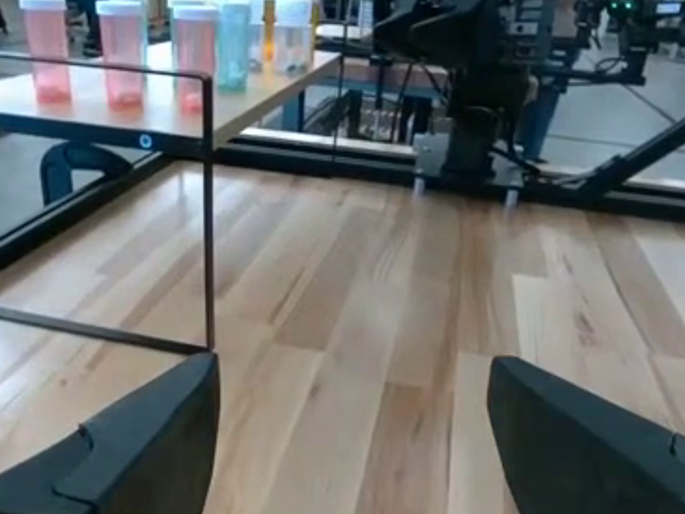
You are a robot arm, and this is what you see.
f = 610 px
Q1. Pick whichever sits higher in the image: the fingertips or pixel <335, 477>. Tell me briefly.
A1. In the image, the fingertips appear higher than pixel <335, 477>.

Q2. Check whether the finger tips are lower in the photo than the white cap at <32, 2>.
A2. Yes.

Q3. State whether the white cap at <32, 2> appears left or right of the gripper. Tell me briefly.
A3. left

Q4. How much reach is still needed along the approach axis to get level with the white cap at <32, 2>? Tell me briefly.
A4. Close to 0.297 meters.

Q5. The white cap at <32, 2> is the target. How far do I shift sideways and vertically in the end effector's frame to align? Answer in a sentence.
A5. Shift 0.178 meters left and 0.088 meters up.

